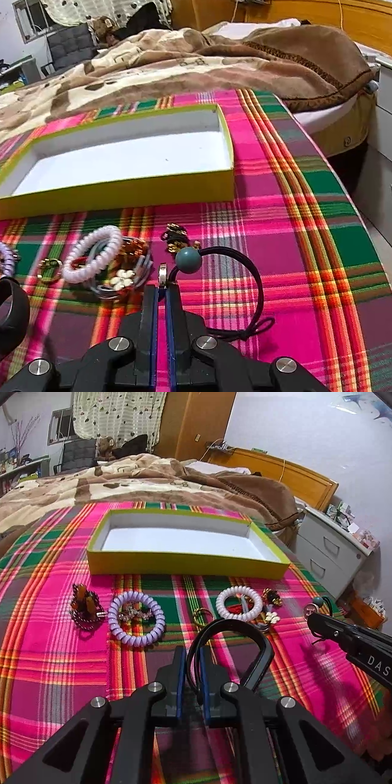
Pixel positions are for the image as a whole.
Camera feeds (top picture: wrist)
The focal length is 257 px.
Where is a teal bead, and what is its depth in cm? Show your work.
Position in the image: (187, 262)
Opposite edges: (182, 248), (194, 272)
Span in the image = √((194 − 182)² + (272 − 248)²) = 27 px
Actual span ≈ 1.3 cm
Depth = focal length × actual span / span in the image = 257 × 1.3 / 27 = 12.4 cm
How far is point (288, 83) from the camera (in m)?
0.562
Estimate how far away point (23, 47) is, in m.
1.906
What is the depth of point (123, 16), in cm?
192.6
